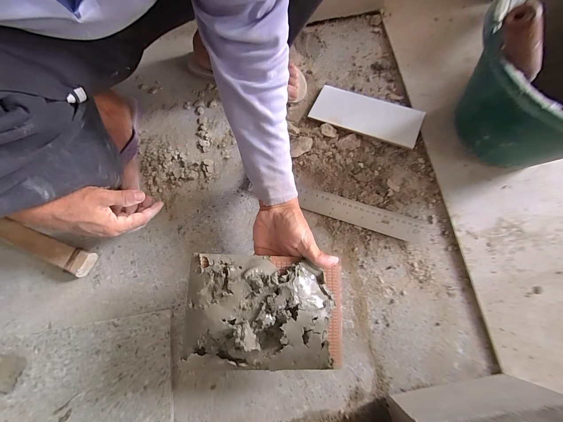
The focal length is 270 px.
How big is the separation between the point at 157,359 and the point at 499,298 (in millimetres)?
518

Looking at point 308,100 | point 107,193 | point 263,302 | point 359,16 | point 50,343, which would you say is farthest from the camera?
point 359,16

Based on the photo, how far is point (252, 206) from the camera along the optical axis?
46.9cm

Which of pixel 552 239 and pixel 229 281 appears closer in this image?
pixel 229 281

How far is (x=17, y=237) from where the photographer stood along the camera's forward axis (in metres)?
0.430

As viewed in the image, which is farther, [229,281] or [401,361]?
[401,361]

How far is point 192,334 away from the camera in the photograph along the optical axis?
31.9 cm

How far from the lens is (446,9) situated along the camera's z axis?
1.804 feet

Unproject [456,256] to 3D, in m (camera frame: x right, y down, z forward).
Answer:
(0.278, 0.072, 0.423)

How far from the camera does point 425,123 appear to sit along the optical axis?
0.481m

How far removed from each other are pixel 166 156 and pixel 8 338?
1.207 feet

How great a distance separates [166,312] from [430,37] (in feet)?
2.329

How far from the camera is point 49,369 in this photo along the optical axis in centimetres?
38.8

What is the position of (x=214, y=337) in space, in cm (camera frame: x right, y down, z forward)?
(-7.8, 14.7, 30.9)

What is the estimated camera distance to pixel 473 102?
415 mm

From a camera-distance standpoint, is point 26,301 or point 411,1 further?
point 411,1

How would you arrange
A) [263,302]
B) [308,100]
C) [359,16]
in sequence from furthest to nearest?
[359,16]
[308,100]
[263,302]

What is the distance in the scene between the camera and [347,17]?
0.576m

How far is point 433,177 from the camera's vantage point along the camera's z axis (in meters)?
0.460

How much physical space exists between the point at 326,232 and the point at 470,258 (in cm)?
22.6

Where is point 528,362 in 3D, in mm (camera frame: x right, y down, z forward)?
(348, 214, 375)

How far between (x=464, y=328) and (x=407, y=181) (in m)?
0.244

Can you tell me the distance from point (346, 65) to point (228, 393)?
2.034 feet
